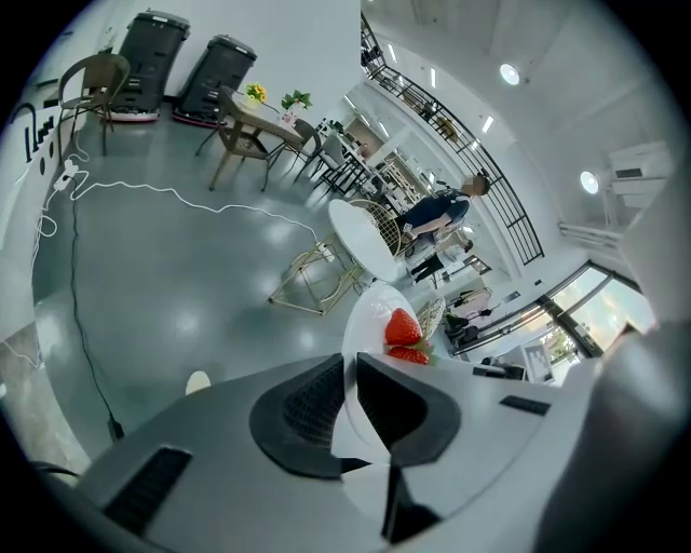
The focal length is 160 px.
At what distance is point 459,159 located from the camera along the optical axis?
3.25 m

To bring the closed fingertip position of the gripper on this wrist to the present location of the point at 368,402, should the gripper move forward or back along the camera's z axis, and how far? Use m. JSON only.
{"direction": "back", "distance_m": 0.024}

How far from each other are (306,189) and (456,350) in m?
4.19

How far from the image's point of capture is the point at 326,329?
3.848ft

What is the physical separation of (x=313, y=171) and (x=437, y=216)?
2.35 metres

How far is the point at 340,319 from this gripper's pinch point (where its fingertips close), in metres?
1.25

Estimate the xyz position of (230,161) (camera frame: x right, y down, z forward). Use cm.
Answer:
(-117.6, -118.4, 123.0)

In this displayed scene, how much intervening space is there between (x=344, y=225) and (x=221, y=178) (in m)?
1.30

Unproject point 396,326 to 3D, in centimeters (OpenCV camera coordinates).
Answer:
(4.4, 4.3, 14.0)

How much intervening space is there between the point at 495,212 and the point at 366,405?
14.322ft

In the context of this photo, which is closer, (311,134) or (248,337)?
(248,337)

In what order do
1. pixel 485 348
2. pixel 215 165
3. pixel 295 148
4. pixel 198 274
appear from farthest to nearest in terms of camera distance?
pixel 485 348 → pixel 295 148 → pixel 215 165 → pixel 198 274

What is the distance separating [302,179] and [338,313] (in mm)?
1991

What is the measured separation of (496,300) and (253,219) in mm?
5013

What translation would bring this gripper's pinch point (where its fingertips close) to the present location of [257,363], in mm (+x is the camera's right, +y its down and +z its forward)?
(-471, 382, 618)

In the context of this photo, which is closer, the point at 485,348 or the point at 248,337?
the point at 248,337

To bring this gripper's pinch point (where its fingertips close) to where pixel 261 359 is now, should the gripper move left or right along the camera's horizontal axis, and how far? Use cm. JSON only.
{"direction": "left", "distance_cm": 45.8}

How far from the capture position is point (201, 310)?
647 millimetres

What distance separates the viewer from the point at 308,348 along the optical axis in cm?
99.0

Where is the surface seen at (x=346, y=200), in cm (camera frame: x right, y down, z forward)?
(-2.8, -149.3, 292.6)

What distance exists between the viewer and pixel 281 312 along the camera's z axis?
0.98 m

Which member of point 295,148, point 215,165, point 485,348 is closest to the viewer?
point 215,165

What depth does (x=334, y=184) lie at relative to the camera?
2706mm

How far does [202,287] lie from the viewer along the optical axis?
0.69 m

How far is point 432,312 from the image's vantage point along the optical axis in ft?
2.33

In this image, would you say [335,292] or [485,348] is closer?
[335,292]

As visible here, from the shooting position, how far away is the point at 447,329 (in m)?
3.45
